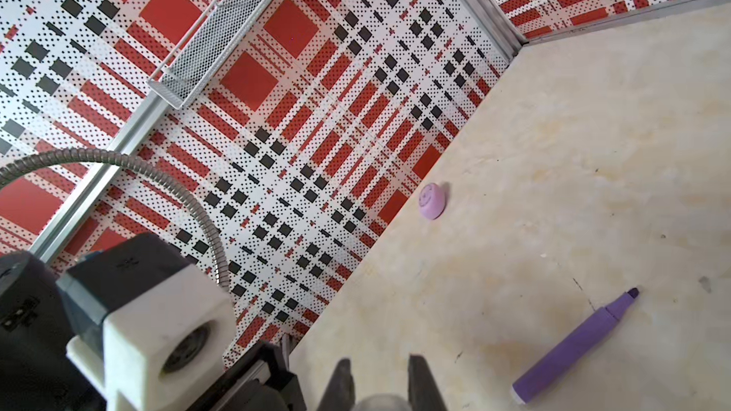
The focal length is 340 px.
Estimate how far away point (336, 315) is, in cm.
59.3
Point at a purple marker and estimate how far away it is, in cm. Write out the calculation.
Location: (600, 323)
Edges: (514, 399), (638, 291)
Size in the image = sqrt((638 - 514)**2 + (399 - 291)**2) = 164 px
Actual size ~ 12.2 cm
Distance from the camera = focal length * actual size / size in the image = 340 * 12.2 / 164 = 25.3 cm
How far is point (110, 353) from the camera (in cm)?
10.3
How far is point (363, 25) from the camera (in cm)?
63.1
